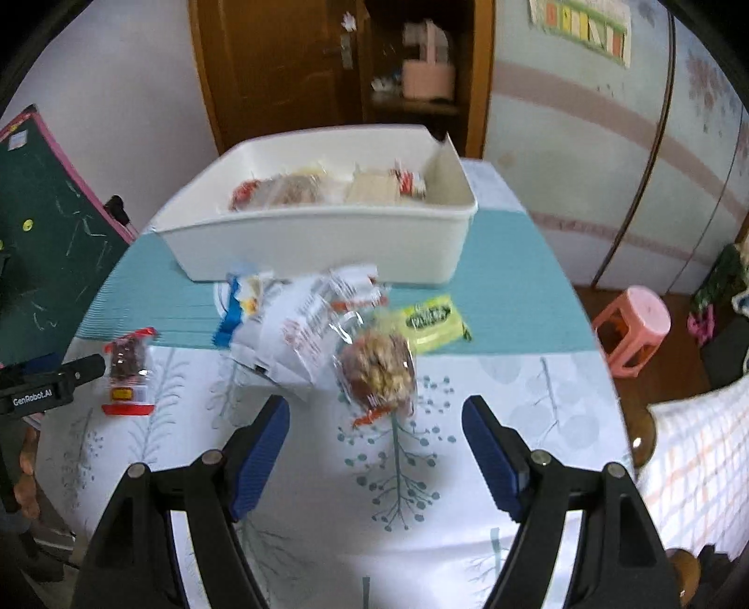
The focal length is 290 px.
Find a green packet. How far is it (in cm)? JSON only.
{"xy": [430, 324], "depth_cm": 21.4}
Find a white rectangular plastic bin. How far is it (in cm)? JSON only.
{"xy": [412, 240], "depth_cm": 21.2}
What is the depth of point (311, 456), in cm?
17.2
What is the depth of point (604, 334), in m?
0.941
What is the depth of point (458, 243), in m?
0.214
